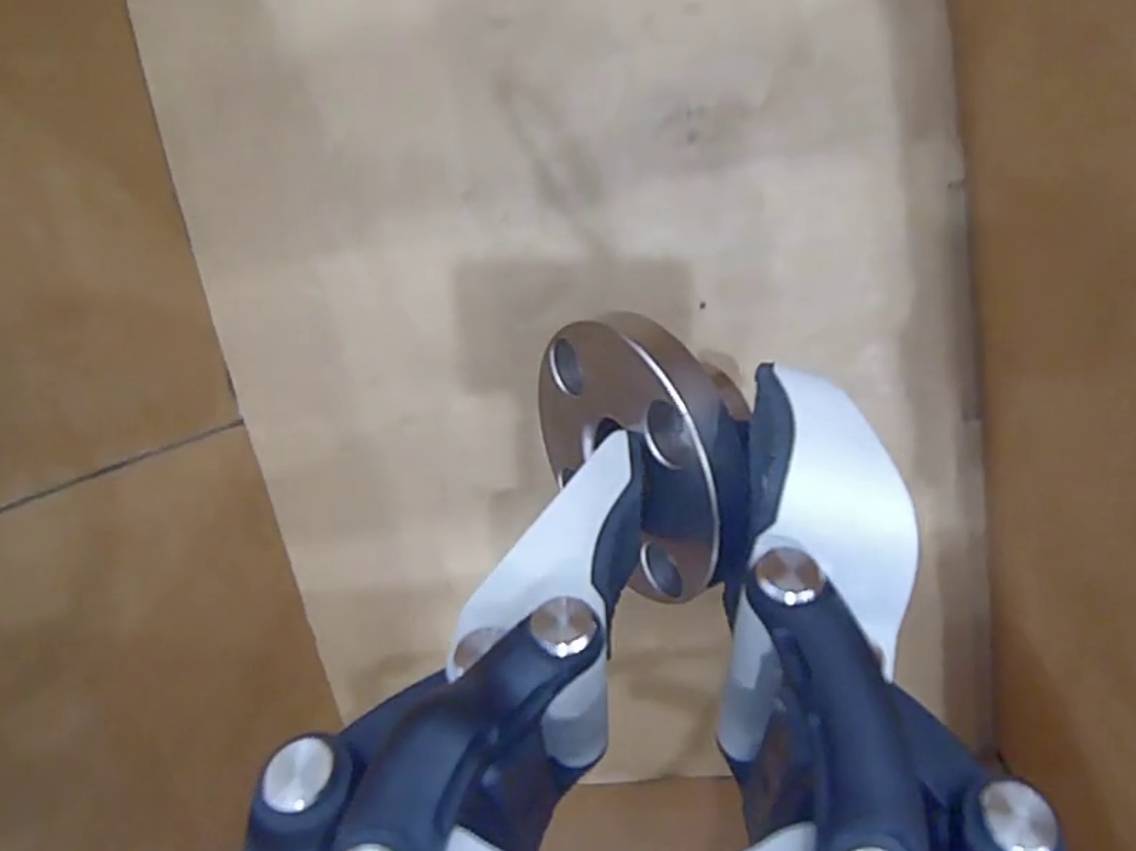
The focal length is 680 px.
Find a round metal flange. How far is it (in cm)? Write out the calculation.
Pixel: (613, 375)
Edges: (622, 312), (661, 600)
Span in pixels = sqrt((661 - 622)^2 + (600 - 312)^2) = 291 px
True span: about 5.8 cm
Depth = focal length * true span / span in pixels = 680 * 5.8 / 291 = 13.6 cm
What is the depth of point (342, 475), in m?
0.212
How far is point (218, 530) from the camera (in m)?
0.195
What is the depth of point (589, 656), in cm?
8.5
